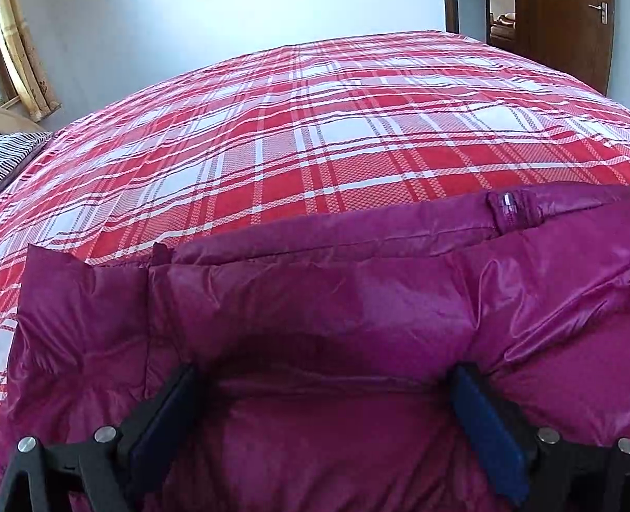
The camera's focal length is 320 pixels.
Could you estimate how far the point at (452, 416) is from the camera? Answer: Approx. 10.1 centimetres
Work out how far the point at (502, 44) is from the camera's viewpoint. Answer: Approx. 286.1 centimetres
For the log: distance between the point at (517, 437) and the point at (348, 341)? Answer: Approx. 6.7 centimetres
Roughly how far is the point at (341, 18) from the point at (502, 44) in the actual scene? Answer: Approx. 282.9 centimetres
